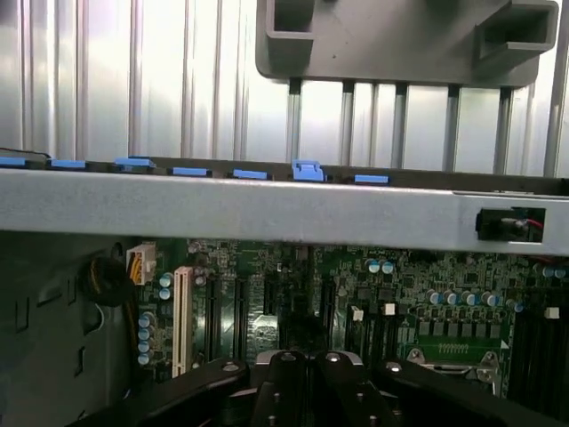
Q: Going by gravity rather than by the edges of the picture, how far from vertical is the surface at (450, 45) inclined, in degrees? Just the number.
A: 89
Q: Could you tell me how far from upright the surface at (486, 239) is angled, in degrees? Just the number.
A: 77
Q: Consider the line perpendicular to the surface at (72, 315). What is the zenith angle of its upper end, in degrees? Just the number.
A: 88
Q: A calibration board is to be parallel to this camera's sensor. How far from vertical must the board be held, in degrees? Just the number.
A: 86
